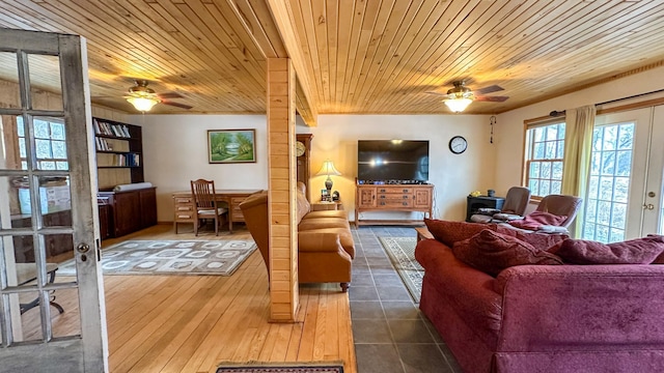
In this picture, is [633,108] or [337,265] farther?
[633,108]

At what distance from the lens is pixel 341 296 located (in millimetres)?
2717

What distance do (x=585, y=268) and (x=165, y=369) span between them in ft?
8.19

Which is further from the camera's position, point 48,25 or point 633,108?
point 633,108

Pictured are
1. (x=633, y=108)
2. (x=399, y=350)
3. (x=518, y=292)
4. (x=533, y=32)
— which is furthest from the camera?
(x=633, y=108)

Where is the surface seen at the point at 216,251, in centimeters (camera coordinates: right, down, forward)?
(-174, 98, 411)

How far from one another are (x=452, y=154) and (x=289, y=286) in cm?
475

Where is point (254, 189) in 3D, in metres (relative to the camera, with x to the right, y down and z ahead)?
(-1.65, 0.06, 5.83)

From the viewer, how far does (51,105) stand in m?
1.43

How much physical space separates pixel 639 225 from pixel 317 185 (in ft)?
15.5

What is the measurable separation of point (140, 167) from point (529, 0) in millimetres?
6615

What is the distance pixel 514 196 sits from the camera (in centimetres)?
437

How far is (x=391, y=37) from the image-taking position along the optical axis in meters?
2.36

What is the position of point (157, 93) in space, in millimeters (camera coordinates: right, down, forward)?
(-2300, -1222, 3586)

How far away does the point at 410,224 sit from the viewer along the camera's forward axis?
18.7 ft

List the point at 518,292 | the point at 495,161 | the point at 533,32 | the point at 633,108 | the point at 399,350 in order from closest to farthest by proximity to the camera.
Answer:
the point at 518,292 < the point at 399,350 < the point at 533,32 < the point at 633,108 < the point at 495,161

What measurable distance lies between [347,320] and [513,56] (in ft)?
10.0

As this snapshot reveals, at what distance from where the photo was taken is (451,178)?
5.78 meters

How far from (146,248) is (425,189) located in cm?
488

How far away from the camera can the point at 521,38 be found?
2393 mm

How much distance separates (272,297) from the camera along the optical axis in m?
2.27

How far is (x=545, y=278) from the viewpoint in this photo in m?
1.32

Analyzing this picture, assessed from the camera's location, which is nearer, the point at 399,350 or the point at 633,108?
the point at 399,350
